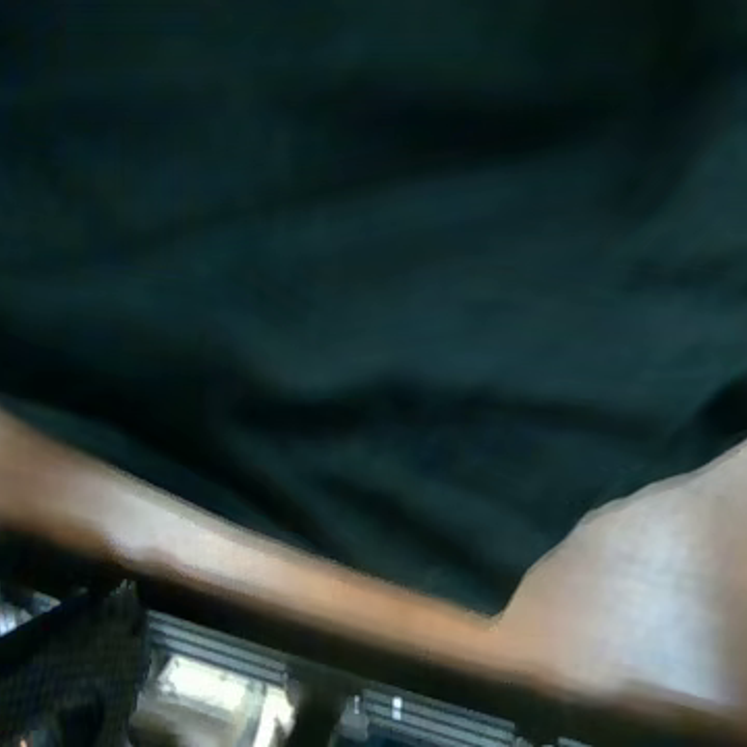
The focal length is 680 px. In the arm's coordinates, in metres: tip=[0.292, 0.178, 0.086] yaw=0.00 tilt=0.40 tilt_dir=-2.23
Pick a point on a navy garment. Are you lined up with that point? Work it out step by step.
Navy garment: at (403, 262)
Spot straight below the gripper: (560, 258)
Offset right in the picture: about -0.040 m
Offset up in the picture: about -0.008 m
Picture right, in the arm's axes = (cos(yaw), sin(yaw)) = (cos(0.00), sin(0.00)) = (1.000, 0.000)
Picture up, in the arm's axes = (-sin(yaw), cos(yaw)) = (0.000, 1.000)
Move = offset right * picture right + offset up * picture up = -0.040 * (1.000, 0.000) + (-0.008) * (0.000, 1.000) = (-0.040, -0.008) m
New position = tip + move = (0.292, 0.178) + (-0.040, -0.008) = (0.252, 0.170) m
Distance to move = sqrt((-0.040)^2 + (-0.008)^2) = 0.041 m
Lined up (within 0.02 m)? 0.041 >= 0.02, so no
